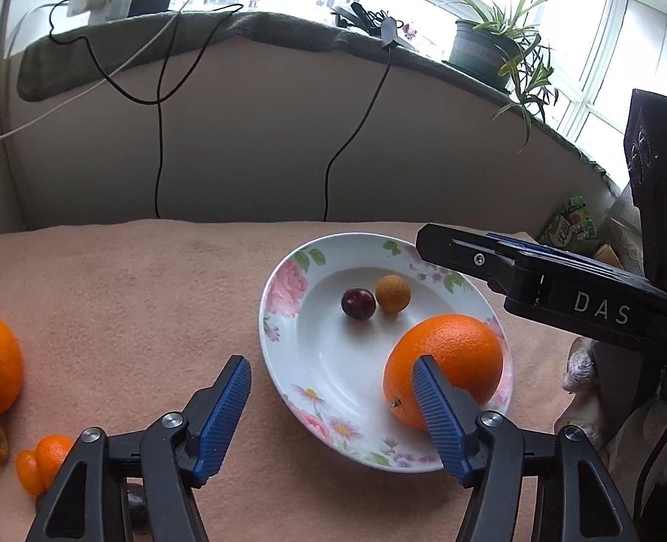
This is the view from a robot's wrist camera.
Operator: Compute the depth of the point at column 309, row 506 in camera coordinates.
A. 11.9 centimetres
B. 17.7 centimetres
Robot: A
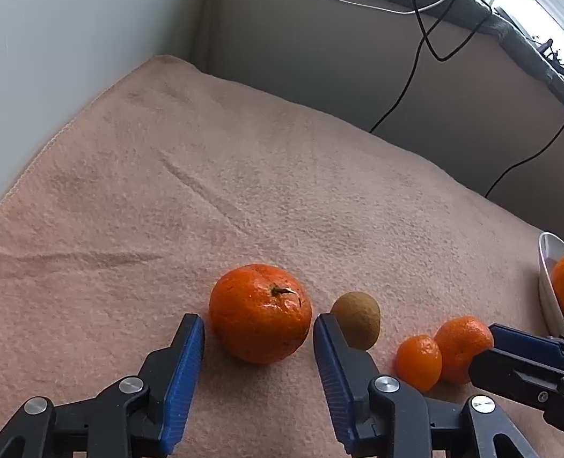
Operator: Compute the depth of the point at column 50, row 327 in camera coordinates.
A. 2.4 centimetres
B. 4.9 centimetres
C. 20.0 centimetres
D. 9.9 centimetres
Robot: D
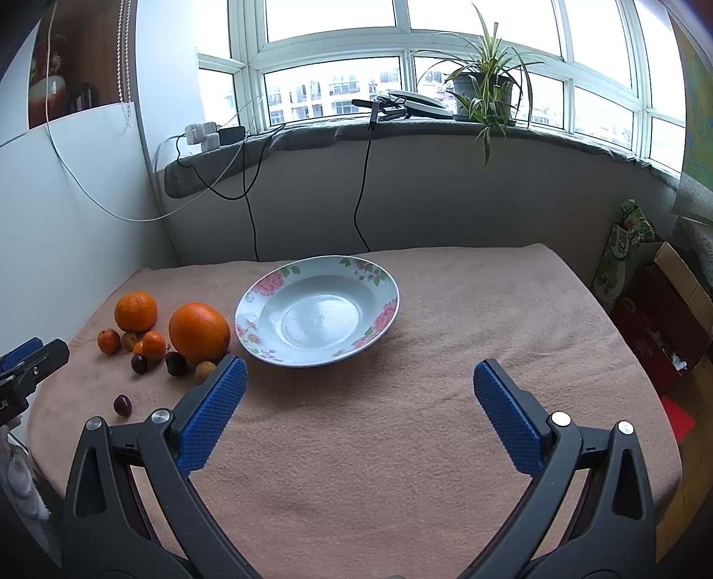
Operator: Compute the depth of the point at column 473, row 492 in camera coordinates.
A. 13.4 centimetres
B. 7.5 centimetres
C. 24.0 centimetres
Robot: A
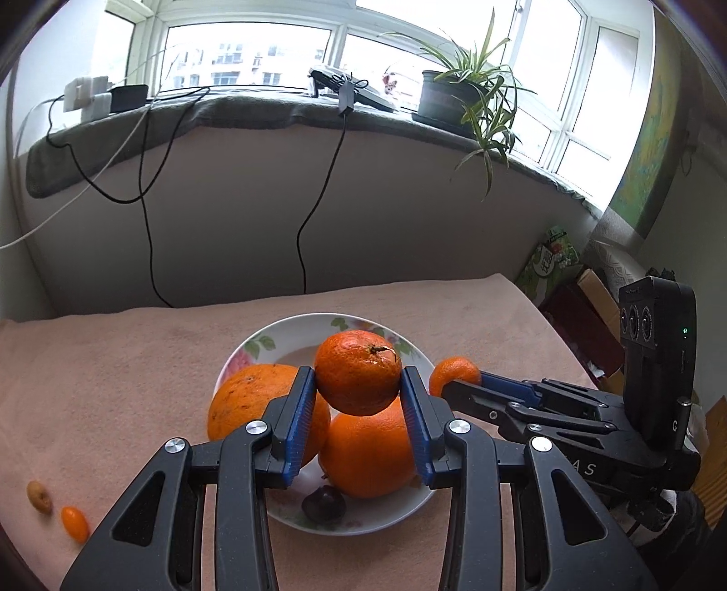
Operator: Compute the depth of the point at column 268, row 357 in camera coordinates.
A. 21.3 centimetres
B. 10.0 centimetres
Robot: A
